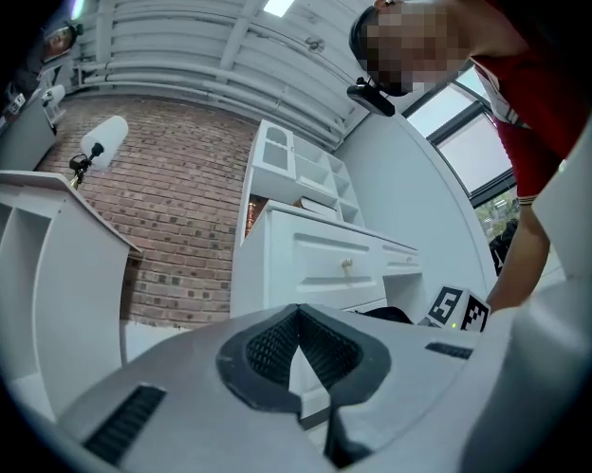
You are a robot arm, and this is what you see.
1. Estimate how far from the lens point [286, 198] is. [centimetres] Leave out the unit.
109.6
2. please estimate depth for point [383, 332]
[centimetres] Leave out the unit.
6.2
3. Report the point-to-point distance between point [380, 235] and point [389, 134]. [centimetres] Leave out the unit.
167.1
